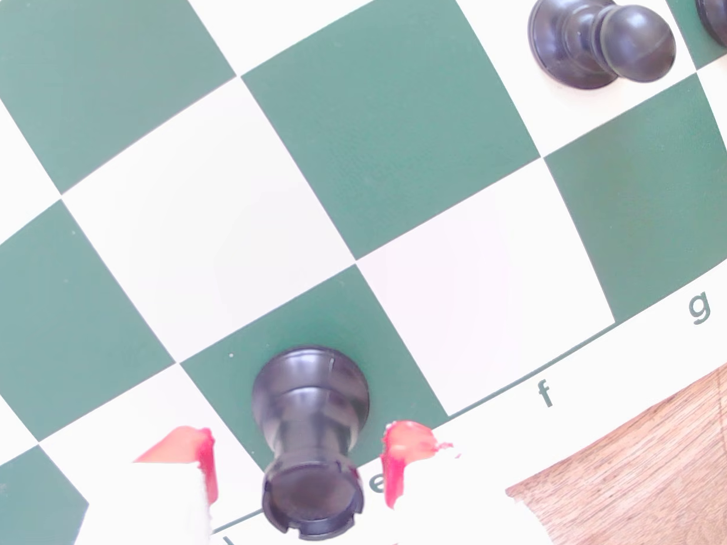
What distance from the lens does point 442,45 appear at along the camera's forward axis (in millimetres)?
112

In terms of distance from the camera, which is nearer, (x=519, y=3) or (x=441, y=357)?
(x=519, y=3)

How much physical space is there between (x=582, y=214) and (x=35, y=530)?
0.133m

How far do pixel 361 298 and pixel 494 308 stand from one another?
2.4 cm

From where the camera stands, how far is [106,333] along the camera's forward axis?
0.411 feet

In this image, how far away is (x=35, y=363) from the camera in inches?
4.97

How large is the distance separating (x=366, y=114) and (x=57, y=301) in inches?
2.53

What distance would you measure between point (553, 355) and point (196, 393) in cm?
6.7

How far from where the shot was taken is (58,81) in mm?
109

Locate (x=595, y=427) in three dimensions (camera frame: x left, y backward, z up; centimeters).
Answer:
(-4.8, -13.9, -3.1)

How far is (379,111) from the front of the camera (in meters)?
0.115

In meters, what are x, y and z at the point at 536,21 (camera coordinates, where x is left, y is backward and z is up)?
(-0.029, -0.108, 0.041)

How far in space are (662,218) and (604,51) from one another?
45 mm

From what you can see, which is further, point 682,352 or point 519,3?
point 682,352

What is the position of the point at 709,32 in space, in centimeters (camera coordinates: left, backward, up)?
(-6.5, -11.2, 4.5)

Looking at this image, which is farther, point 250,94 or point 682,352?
point 682,352

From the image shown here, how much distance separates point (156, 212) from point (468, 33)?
6.0cm

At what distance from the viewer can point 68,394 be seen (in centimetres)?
12.9

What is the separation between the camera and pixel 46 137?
0.112 m

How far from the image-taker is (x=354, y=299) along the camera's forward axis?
4.96 inches

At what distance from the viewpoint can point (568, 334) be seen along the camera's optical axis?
0.131 meters
